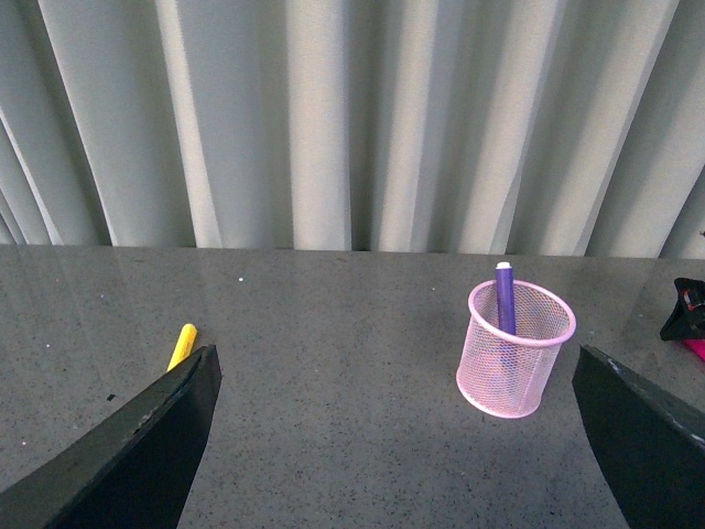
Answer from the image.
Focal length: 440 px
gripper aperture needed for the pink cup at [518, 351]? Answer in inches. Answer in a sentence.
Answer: The true width of the pink cup at [518, 351] is 3.0 in.
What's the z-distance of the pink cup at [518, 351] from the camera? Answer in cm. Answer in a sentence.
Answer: The depth of the pink cup at [518, 351] is 35.4 cm.
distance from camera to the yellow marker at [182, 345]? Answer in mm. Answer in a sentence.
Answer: Along the camera's viewing axis, the yellow marker at [182, 345] is 454 mm out.
